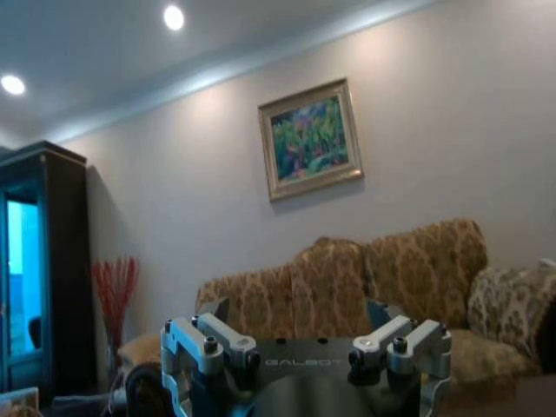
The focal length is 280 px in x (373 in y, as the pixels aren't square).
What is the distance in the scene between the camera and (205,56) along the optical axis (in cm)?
257.2

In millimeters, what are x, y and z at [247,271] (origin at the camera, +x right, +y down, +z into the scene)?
(-280, 366, 2367)

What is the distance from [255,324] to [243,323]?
0.089 metres

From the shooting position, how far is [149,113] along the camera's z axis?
8.962 feet

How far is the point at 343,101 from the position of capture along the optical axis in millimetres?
2357

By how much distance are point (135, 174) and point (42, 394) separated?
4.920 feet

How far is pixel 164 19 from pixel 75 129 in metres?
1.479

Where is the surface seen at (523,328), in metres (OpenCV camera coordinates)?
(1.050, 0.375, 1.209)

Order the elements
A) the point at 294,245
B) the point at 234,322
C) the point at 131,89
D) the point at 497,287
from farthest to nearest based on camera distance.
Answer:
the point at 131,89 > the point at 294,245 > the point at 234,322 > the point at 497,287

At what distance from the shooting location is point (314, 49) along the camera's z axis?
2485mm

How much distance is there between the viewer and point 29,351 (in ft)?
7.377

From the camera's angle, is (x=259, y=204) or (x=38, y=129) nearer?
(x=259, y=204)

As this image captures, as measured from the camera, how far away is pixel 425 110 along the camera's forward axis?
224.6cm

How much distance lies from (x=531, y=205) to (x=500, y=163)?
298 mm

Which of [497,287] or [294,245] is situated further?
[294,245]

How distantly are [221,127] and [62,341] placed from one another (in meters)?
1.878

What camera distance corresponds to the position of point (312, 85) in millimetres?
2452

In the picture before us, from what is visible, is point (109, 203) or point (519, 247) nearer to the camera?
point (519, 247)

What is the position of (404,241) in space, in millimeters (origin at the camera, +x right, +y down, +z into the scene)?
(835, 145, 1899)

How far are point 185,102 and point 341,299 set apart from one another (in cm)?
194.7

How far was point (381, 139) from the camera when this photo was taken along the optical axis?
2292 mm

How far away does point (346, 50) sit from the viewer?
2427 millimetres

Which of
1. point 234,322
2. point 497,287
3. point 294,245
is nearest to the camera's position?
point 497,287
